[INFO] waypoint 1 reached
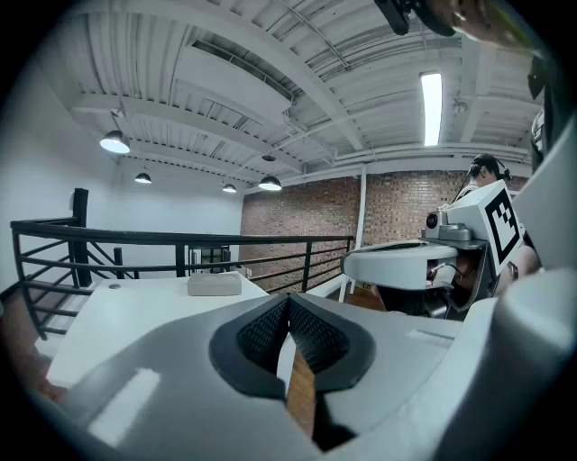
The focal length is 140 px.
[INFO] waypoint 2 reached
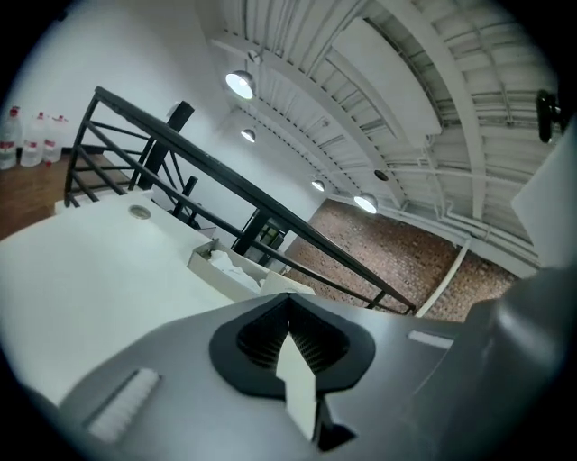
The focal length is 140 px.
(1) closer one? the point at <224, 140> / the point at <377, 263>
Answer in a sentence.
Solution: When the point at <224, 140> and the point at <377, 263> are compared by distance to the camera, the closer is the point at <377, 263>.
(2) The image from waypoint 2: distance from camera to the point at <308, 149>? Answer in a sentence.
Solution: The point at <308, 149> has a depth from the camera of 3.96 m.
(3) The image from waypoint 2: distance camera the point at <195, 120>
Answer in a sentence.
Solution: The distance between the lens and the point at <195, 120> is 2.94 m.
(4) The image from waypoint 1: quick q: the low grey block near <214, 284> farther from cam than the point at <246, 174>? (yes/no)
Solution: no
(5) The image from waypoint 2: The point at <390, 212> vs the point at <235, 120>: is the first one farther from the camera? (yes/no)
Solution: no
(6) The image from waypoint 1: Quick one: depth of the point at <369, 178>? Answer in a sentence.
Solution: The z-distance from the camera to the point at <369, 178> is 2.70 m.
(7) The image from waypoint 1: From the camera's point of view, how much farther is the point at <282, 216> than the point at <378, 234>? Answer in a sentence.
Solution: Seen from the camera, the point at <282, 216> lies further off than the point at <378, 234> by about 2.14 m.
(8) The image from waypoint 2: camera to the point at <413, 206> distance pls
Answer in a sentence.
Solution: The photo places the point at <413, 206> at a depth of 2.79 m.
